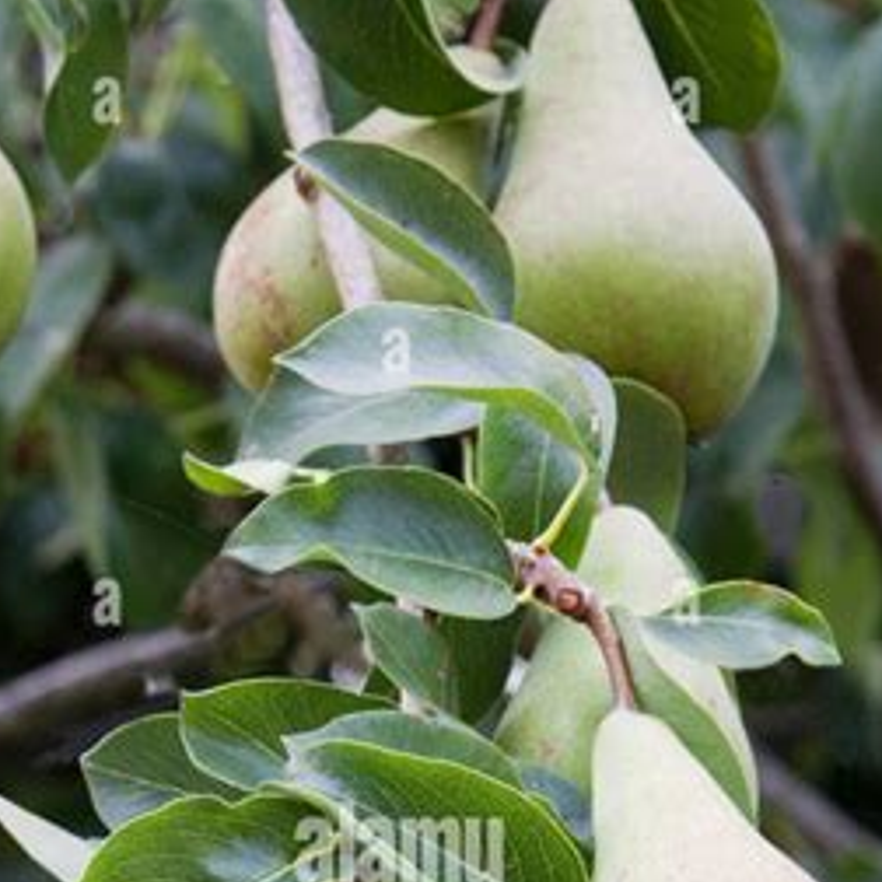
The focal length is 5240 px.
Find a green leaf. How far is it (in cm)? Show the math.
Pixel: (442, 376)
Opposite edges: (281, 362), (610, 390)
Size in the image = √((610 - 281)² + (390 - 362)²) = 330 px
Actual size ≈ 6.7 cm
Distance from the camera = focal length × actual size / size in the image = 5240 × 6.7 / 330 = 106.4 cm
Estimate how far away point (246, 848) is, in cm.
102.0
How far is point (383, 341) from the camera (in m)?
1.060
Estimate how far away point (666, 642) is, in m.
1.049
